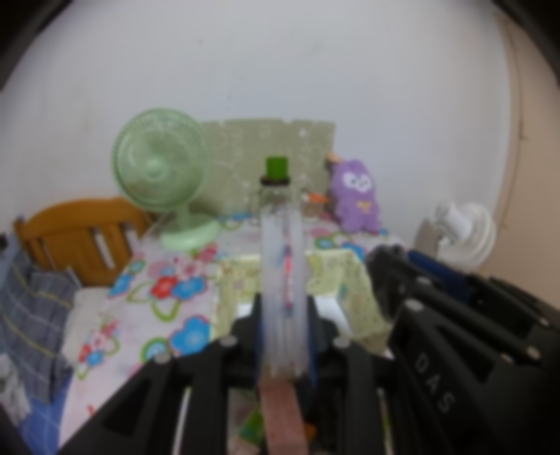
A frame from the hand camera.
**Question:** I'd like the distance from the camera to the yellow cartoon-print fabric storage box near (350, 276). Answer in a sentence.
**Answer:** I'd say 30.3 centimetres.

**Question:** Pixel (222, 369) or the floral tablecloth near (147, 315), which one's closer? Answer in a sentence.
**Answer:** Pretty sure it's pixel (222, 369).

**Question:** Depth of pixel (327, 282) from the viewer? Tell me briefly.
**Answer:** Roughly 32.8 centimetres from the viewpoint.

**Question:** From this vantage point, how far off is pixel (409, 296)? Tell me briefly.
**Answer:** Depth: 8.0 centimetres.

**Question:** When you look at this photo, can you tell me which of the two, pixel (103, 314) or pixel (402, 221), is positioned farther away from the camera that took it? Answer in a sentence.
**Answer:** That would be pixel (402, 221).

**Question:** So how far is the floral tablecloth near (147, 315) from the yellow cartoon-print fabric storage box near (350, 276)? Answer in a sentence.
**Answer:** I get 33.9 centimetres.

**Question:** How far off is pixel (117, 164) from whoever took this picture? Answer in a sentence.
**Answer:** It's roughly 31.1 centimetres from the lens.

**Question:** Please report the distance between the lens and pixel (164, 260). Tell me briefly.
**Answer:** Looks like 43.5 centimetres.

